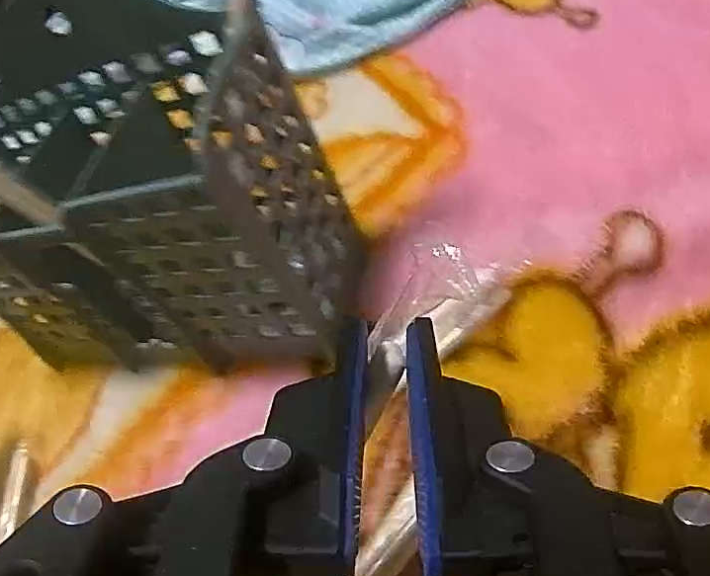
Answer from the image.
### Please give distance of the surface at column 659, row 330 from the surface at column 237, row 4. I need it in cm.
18.1

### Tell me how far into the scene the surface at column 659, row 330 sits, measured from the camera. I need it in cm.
19.5

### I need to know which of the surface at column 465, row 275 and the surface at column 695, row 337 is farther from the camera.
surface at column 465, row 275

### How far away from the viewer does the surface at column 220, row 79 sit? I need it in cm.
16.4

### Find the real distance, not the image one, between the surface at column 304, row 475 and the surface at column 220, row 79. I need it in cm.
12.2

